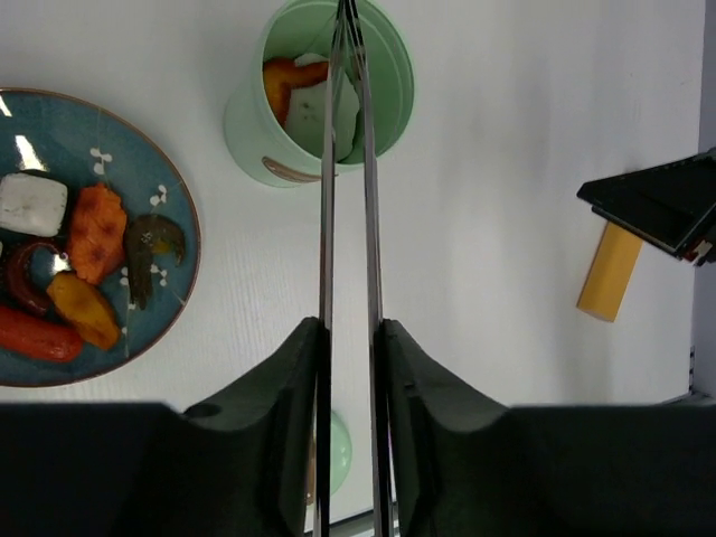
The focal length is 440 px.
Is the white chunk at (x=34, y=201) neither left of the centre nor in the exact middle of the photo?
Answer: No.
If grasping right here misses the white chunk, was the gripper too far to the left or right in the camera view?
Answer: Right.
